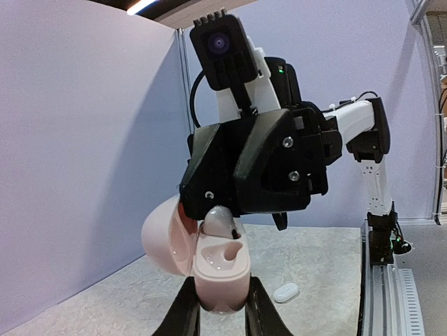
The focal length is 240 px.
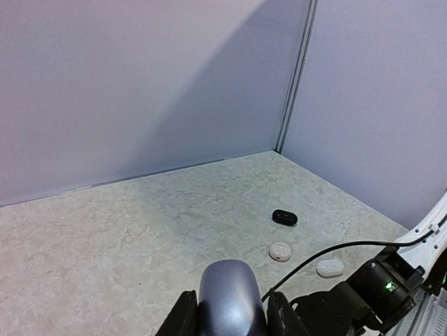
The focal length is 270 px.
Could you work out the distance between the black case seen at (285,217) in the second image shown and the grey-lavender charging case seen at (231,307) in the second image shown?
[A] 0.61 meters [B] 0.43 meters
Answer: A
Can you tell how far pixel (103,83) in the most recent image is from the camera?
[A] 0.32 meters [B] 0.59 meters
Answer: B
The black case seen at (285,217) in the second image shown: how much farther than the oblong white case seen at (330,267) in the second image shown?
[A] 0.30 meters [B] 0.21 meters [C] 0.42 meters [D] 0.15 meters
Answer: D
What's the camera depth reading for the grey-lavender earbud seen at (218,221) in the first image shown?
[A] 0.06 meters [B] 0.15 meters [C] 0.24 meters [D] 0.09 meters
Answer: D
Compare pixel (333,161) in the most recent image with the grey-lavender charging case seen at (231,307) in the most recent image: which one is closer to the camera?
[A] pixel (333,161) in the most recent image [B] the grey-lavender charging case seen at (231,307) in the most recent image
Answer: B
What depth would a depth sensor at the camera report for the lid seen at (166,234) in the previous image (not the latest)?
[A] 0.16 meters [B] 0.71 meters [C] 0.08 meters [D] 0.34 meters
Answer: C
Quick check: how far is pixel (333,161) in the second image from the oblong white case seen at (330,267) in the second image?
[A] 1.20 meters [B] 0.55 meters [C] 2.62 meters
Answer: B
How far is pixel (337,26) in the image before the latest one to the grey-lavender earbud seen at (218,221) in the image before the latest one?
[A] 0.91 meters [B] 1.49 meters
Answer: A
